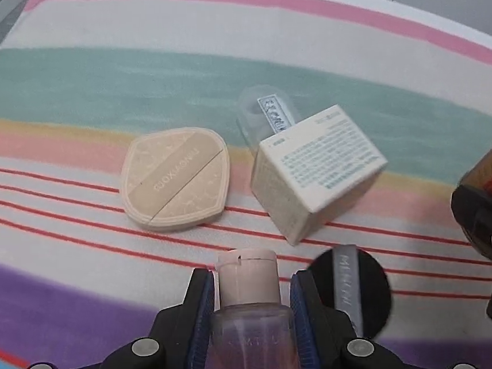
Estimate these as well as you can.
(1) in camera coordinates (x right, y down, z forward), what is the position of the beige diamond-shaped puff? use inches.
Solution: (-1.6, -0.4, 7.7)
